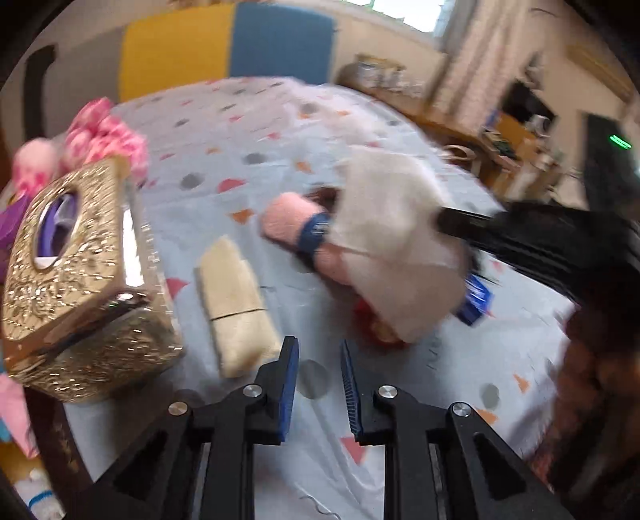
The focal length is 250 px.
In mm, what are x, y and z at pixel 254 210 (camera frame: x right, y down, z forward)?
(-73, -79, 269)

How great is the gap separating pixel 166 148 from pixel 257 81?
0.379 meters

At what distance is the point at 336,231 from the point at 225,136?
12.52 inches

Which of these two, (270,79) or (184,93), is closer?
(184,93)

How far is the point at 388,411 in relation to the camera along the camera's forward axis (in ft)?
0.224

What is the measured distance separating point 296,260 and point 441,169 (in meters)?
0.460

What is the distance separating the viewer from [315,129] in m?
0.390

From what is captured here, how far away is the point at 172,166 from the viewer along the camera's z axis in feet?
0.953

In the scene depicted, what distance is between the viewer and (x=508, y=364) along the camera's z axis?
22.2cm

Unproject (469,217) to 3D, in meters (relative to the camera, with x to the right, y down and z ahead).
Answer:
(0.100, -0.041, 0.137)

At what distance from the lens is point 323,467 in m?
0.141

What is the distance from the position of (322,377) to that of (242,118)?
47.1 cm

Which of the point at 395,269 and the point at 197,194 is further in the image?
the point at 197,194

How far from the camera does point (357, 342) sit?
0.686 feet

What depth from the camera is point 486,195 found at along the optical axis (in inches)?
19.15

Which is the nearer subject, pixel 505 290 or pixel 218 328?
pixel 218 328

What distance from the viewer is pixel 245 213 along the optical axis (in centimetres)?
26.5

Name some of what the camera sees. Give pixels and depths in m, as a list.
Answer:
- pink plush roll [292, 228]: 0.231 m
